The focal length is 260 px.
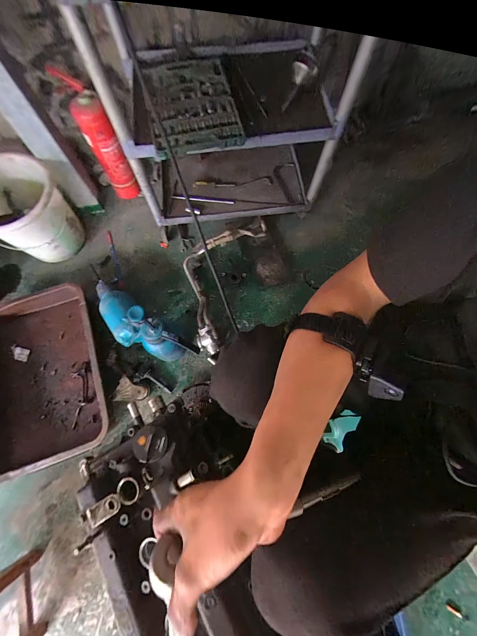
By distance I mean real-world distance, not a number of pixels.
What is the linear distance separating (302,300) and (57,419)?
1144 millimetres

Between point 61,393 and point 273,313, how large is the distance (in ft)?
3.086

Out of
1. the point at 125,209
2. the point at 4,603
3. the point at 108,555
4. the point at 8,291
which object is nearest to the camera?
the point at 108,555

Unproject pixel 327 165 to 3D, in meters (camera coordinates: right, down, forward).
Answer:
(0.398, -0.680, 1.150)

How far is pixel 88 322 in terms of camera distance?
99.9 cm

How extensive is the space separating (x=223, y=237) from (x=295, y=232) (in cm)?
44.9

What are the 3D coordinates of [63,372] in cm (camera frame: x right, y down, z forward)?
(-71.1, 22.4, 104.8)

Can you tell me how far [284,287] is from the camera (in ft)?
4.042

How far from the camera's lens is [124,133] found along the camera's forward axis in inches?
28.72

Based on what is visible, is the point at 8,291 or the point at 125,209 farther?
the point at 125,209

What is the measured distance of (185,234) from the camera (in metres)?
1.256

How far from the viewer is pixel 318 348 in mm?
241

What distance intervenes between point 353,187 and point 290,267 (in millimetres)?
624

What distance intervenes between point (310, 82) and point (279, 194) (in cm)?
41.5

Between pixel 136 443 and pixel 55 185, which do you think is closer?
pixel 136 443

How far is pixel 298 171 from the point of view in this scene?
1.136 meters

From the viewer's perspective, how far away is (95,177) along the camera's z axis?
1.308 m

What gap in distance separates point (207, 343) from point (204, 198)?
2.286 feet

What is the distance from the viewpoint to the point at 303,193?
4.155ft

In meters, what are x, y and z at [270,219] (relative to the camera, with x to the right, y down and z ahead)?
(0.163, -0.487, 1.278)

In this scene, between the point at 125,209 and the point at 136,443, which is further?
the point at 125,209

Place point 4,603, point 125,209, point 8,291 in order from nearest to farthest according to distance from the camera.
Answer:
point 4,603, point 8,291, point 125,209

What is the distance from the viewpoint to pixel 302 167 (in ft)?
3.640
